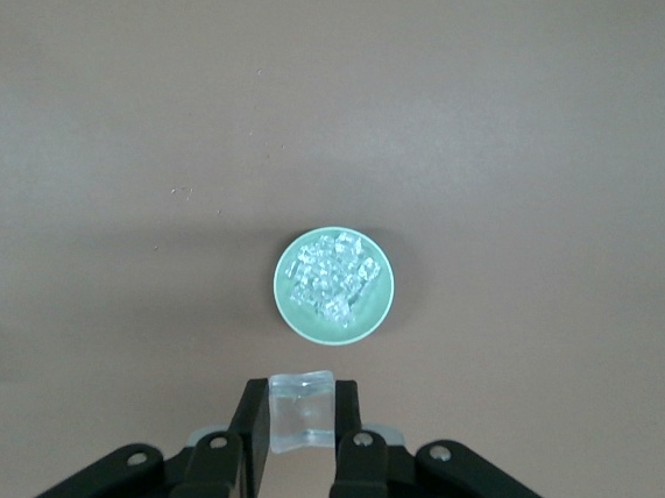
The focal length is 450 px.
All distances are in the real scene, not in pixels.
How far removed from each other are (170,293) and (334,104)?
1.016 ft

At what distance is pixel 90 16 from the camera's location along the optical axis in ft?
1.704

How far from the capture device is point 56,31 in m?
0.523

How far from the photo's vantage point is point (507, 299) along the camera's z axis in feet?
1.820

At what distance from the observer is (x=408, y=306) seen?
560mm

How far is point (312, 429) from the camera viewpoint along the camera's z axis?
153 millimetres

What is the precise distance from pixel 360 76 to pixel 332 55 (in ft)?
0.132

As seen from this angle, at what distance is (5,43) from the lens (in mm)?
527

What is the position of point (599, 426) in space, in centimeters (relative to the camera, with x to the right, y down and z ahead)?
(34.1, 22.7, 57.7)

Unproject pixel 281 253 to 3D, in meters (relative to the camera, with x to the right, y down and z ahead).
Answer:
(-0.063, 0.005, 0.555)

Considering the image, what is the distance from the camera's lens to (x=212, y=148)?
538 millimetres

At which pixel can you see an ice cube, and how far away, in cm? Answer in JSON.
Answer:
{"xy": [301, 410], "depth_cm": 15.3}

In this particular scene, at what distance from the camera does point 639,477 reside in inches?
23.08

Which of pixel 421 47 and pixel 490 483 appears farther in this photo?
pixel 421 47

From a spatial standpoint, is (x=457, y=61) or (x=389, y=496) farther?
(x=457, y=61)

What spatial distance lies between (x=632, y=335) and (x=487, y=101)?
1.119 ft

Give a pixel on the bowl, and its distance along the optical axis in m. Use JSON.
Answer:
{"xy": [335, 289], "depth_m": 0.534}

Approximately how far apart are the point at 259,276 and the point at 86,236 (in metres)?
0.222
